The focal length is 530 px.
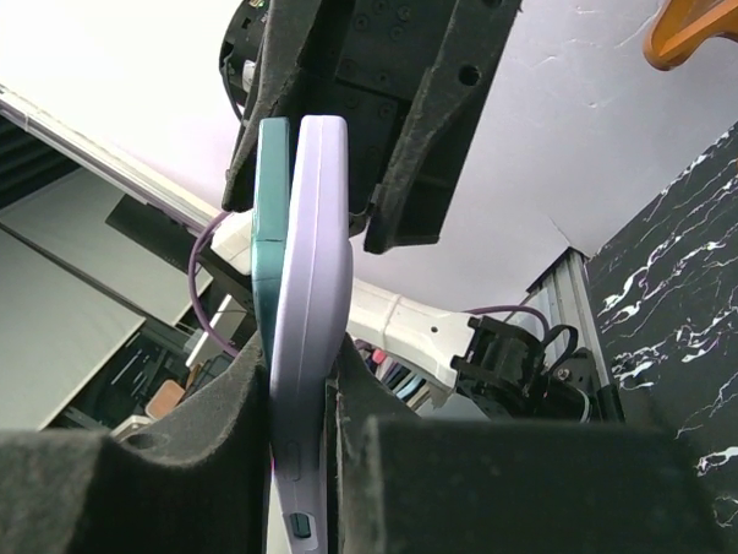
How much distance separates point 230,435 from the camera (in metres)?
0.075

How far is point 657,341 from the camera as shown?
532 mm

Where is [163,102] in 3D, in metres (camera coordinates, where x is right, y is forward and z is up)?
(-0.314, 0.785, 0.266)

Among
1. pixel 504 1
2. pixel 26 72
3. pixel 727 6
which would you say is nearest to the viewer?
pixel 504 1

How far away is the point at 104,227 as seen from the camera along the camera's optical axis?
11.109 feet

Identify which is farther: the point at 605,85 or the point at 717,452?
the point at 605,85

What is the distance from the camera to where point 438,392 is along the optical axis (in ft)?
3.076

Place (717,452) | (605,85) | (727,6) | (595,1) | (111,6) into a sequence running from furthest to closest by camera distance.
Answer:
(111,6), (605,85), (595,1), (727,6), (717,452)

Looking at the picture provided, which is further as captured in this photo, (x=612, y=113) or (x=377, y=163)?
(x=612, y=113)

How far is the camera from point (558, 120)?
28.02 inches

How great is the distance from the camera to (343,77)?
211 millimetres

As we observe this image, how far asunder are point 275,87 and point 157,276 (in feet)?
11.291

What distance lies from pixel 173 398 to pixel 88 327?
878mm

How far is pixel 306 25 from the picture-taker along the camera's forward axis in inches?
7.38

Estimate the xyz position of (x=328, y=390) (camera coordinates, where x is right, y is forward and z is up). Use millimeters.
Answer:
(-8, 101, -22)

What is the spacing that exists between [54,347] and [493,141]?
2856 millimetres

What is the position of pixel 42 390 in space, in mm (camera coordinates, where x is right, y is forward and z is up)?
(-1707, 2635, -592)

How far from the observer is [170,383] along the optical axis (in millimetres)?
2490

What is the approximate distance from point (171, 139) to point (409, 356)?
53.7 cm

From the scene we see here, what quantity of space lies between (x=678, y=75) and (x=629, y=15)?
95mm

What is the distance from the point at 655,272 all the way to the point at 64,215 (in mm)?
3578

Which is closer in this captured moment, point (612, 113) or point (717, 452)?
point (717, 452)

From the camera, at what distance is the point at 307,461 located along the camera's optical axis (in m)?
0.115
